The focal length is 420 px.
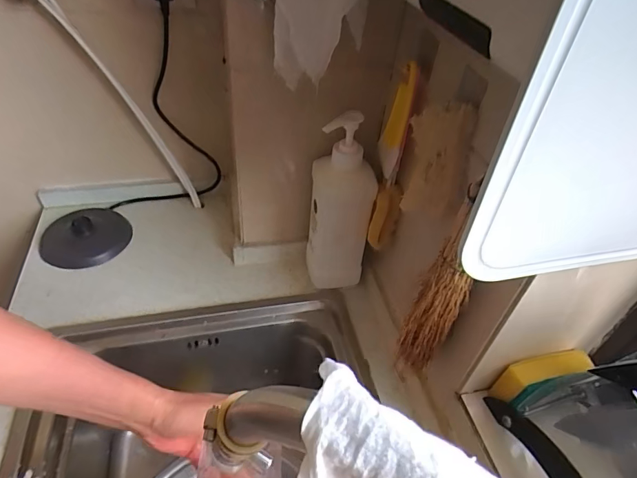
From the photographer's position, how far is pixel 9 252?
2.532ft

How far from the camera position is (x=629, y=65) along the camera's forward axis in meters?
0.220

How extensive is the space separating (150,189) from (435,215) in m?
0.558

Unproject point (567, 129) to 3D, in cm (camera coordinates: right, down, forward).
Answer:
(14.3, -6.3, 24.3)

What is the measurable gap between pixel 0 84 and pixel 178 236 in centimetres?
34.6

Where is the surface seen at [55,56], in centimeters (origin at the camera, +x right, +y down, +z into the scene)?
(-38.0, -26.3, 60.9)

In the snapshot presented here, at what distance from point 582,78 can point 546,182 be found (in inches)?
2.68

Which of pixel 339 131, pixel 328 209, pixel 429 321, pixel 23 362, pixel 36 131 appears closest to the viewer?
pixel 23 362

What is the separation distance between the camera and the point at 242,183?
0.646 meters

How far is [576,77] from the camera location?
21.5 cm

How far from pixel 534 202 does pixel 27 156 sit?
779mm

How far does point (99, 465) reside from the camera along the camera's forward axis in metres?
0.687

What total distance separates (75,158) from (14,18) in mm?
224

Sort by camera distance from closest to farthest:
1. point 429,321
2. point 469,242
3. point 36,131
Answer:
1. point 469,242
2. point 429,321
3. point 36,131

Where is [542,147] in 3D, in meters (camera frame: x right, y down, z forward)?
(0.129, -0.053, 0.243)

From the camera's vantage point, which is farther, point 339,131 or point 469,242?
point 339,131

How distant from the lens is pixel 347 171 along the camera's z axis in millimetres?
554

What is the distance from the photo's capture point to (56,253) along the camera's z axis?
669 mm

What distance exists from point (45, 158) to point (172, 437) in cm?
55.9

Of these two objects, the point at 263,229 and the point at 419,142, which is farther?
the point at 263,229

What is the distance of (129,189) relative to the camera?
2.530 feet

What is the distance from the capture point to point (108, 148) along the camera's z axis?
2.366 feet

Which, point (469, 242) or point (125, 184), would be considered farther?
point (125, 184)
